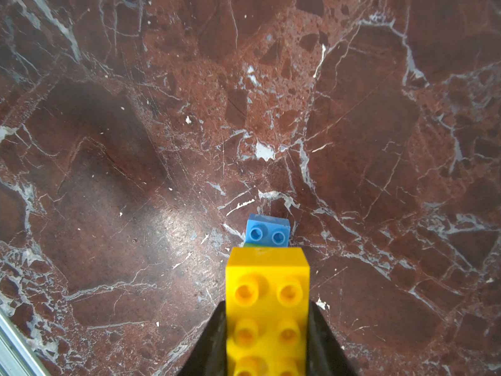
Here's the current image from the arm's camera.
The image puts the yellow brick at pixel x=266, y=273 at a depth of eighty millimetres.
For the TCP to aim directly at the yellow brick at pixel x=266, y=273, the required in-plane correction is zero millimetres right and twenty-five millimetres up.
